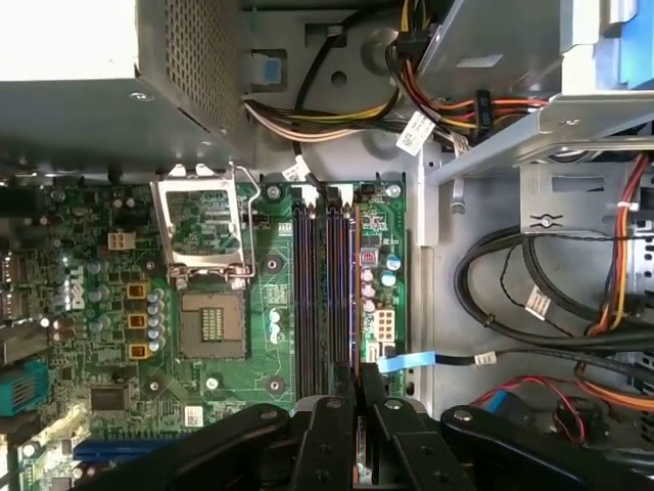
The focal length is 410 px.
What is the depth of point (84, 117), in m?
0.134
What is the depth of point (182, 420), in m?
0.251
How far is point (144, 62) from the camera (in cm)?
10.4
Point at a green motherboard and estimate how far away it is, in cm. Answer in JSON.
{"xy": [150, 360], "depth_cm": 24.9}
